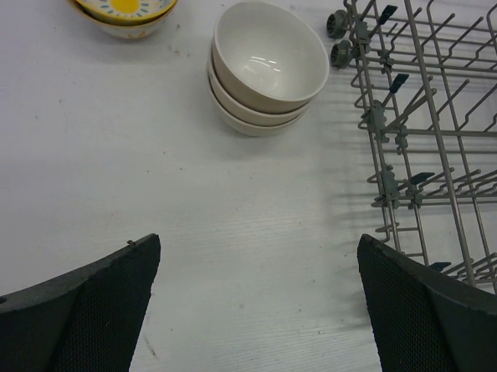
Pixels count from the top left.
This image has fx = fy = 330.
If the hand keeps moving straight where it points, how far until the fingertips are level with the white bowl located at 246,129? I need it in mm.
About 205 millimetres
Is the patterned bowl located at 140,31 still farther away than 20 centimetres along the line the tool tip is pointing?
Yes
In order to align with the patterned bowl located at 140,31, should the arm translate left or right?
Left
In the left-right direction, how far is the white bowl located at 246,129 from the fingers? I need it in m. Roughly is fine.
0.02 metres left
